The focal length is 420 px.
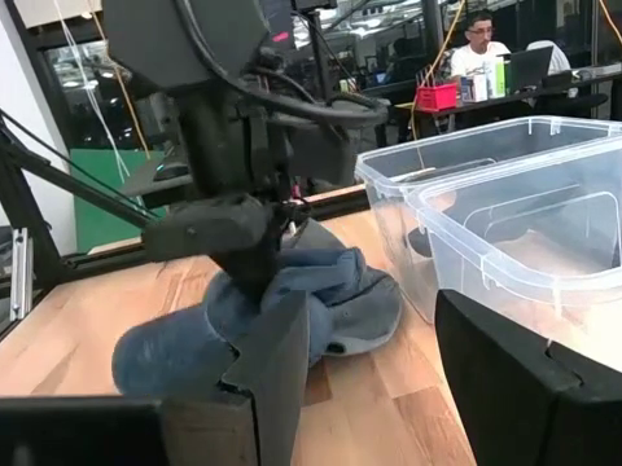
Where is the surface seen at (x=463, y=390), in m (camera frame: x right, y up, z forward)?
(0.032, -0.033, 0.087)

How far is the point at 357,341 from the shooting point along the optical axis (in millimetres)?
357

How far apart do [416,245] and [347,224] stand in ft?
1.25

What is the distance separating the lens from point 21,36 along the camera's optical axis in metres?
3.47

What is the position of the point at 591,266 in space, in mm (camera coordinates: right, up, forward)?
(276, -32, 394)

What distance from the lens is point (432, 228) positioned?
0.26m

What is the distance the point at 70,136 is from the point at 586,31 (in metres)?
4.53

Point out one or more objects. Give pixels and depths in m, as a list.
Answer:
- desk [529,93]: 2.369 m

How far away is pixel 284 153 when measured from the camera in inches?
10.31

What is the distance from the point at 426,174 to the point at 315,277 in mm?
261

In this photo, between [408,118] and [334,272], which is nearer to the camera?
[334,272]

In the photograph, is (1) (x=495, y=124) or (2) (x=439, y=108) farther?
(2) (x=439, y=108)

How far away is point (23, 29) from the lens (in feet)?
11.31

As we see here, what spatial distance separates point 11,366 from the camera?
1.698 ft

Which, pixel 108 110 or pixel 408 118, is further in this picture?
pixel 108 110

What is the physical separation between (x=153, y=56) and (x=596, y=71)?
10.076 feet

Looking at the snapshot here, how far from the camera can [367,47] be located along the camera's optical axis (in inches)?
138.04

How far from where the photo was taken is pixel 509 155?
1.643ft
